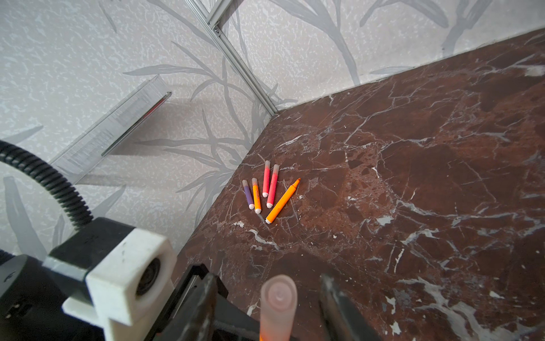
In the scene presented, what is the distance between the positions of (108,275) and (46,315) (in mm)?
99

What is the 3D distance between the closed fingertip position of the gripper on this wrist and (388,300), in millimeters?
218

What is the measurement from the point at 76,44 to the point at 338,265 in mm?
798

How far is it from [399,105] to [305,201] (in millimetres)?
271

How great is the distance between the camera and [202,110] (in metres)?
0.72

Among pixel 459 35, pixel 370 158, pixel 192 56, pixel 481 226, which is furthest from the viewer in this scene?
pixel 192 56

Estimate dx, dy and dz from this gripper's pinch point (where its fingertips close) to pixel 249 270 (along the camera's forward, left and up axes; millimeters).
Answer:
(297, 32, -138)

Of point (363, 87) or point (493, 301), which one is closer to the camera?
point (493, 301)

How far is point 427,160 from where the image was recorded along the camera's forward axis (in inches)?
11.65

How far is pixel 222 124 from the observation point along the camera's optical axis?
76.4 centimetres

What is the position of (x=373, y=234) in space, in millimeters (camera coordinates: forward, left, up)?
(280, -159, -86)

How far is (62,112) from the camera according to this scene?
506mm

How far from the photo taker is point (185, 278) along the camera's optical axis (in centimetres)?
16.4

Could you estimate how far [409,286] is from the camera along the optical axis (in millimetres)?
222

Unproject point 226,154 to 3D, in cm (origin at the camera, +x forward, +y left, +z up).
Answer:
(78.3, 15.8, 6.6)

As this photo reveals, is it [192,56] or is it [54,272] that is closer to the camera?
[54,272]

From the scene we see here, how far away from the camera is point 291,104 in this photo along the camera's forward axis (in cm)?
81.2

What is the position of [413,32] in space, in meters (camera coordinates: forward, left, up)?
(0.429, -0.332, 0.291)

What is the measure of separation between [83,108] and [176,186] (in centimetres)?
31.9

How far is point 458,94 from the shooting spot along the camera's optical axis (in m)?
0.33

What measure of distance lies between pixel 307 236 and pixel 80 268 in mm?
318

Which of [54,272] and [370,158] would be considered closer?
[54,272]

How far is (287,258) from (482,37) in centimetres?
55.3

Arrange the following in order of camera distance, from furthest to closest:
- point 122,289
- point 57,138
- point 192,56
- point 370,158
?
point 192,56 > point 57,138 > point 370,158 > point 122,289

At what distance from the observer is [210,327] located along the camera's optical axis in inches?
3.39

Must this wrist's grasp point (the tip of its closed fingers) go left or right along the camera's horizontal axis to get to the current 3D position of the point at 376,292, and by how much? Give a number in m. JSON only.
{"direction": "right", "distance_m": 0.140}

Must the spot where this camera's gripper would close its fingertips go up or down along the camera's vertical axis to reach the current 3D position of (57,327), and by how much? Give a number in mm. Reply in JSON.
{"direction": "down", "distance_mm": 49}
